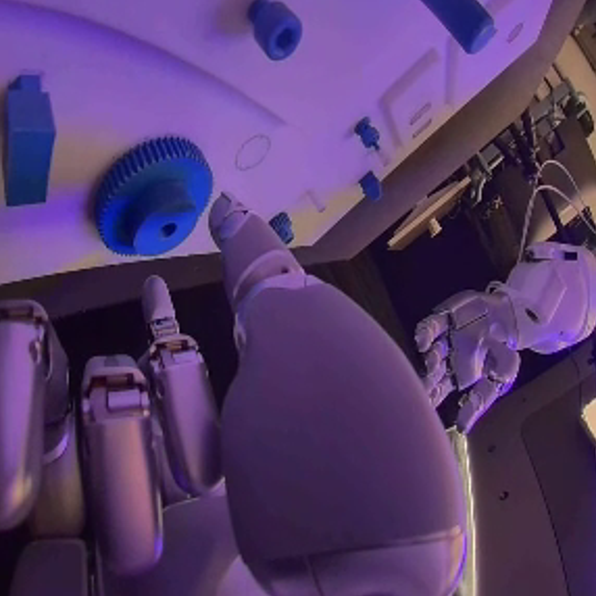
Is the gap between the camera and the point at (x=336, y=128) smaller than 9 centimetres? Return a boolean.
false

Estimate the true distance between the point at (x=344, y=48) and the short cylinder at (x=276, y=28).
Around 6.3 centimetres, point to point.

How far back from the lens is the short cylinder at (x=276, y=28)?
I'd say 7.2 centimetres.

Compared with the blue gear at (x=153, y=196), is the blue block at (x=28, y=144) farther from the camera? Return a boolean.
false

